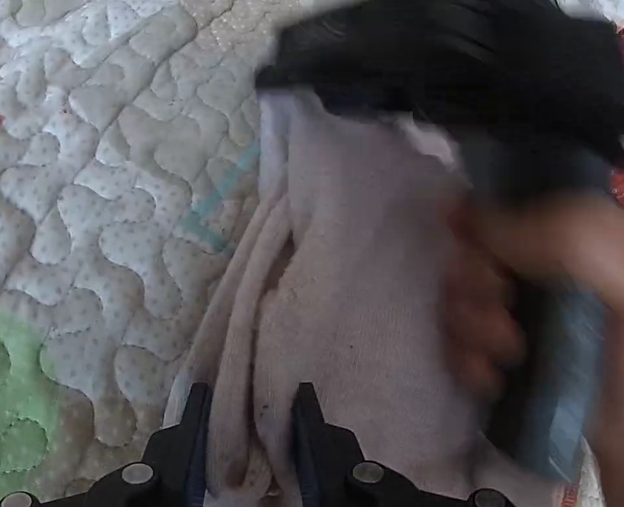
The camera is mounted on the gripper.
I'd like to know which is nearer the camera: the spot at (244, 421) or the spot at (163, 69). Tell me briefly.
The nearer one is the spot at (244, 421).

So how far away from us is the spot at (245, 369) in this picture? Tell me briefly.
Roughly 4.6 inches from the viewpoint.

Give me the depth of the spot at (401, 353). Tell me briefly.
Close to 5.9 inches.

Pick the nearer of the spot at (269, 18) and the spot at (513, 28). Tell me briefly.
the spot at (513, 28)

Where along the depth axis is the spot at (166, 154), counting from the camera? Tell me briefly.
Approximately 6.1 inches.

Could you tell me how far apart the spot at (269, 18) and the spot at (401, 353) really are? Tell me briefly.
roughly 8.5 inches

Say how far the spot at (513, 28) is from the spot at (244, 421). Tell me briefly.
5.4 inches

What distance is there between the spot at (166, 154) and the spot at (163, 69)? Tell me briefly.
It comes to 1.9 inches.

